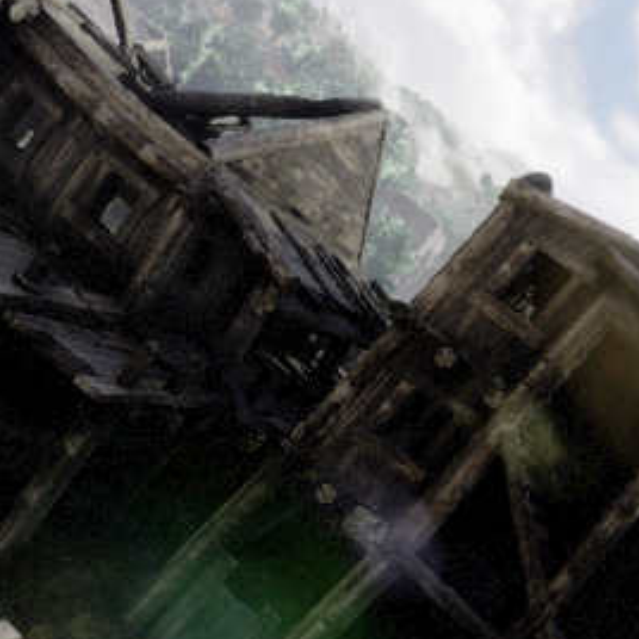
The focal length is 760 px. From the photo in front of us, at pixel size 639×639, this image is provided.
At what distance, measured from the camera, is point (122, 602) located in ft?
42.6

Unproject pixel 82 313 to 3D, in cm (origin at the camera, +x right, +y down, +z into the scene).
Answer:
(-372, 5, 1371)

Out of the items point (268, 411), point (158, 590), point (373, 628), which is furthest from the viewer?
point (268, 411)

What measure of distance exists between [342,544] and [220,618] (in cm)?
780

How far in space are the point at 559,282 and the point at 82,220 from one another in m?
9.02

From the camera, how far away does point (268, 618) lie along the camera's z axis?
11.8 metres

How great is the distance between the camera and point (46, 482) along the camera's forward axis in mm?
11957

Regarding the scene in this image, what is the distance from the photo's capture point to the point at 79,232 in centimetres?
1535

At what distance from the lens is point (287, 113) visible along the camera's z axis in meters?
18.2

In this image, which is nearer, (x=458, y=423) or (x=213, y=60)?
(x=458, y=423)

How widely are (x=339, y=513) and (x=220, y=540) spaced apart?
897cm

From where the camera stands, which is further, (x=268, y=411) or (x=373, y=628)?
(x=268, y=411)

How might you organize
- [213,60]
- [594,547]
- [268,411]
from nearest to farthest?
[594,547] < [268,411] < [213,60]

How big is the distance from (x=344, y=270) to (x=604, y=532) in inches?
446

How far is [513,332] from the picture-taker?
11.7 metres

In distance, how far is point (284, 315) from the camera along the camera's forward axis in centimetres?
1470

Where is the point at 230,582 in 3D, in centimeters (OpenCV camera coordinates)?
(-179, 527, 1514)

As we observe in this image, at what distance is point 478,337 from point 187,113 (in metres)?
9.16

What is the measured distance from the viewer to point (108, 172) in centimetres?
1527

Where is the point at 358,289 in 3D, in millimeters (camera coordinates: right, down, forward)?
(1096, -660, 20240)

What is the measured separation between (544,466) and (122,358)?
7376 millimetres

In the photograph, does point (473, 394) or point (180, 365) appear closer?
point (473, 394)

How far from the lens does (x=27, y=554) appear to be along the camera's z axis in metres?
12.9
